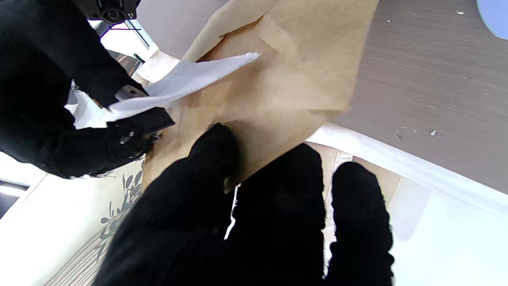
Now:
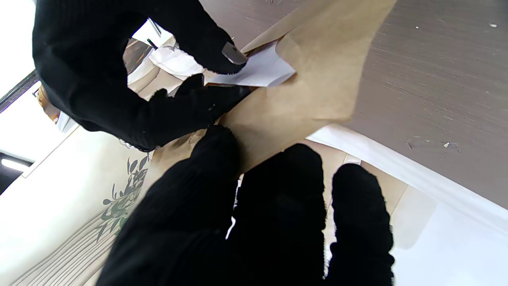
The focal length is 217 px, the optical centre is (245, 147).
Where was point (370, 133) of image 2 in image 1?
[359, 128]
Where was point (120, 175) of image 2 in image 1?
[116, 192]
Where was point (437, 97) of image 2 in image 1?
[418, 87]
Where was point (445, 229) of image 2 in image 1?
[441, 216]
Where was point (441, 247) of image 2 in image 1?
[438, 235]
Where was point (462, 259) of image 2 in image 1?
[461, 245]
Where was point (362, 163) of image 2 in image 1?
[354, 158]
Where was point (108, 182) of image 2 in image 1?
[104, 199]
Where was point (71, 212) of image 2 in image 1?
[69, 234]
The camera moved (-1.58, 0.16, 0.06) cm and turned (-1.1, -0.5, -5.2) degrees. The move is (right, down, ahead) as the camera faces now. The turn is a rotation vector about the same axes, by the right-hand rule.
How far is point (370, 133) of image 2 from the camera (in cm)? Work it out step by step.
In image 1: (359, 128)
Lens distortion: small
With the camera's turn undone = (359, 128) rotated by (1.1, 0.5, 5.2) degrees = (363, 134)
Disparity in x = 363 - 370 = -7 px, too small to triangulate
Estimated depth ≈ 48.1 cm
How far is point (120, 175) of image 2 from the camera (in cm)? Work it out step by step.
In image 1: (116, 192)
Lens distortion: small
With the camera's turn undone = (116, 192) rotated by (1.1, 0.5, 5.2) degrees = (116, 176)
Disparity in x = 116 - 120 = -4 px, too small to triangulate
Estimated depth ≈ 73.0 cm
